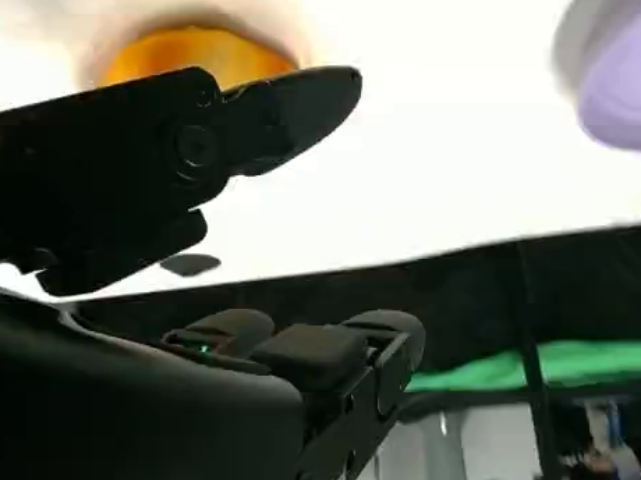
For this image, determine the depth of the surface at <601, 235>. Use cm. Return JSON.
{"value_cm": 87.2}
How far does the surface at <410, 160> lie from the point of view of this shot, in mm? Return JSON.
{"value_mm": 369}
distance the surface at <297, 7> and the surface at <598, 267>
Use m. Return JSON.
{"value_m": 0.783}
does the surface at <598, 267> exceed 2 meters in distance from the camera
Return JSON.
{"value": false}
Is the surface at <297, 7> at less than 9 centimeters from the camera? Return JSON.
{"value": false}
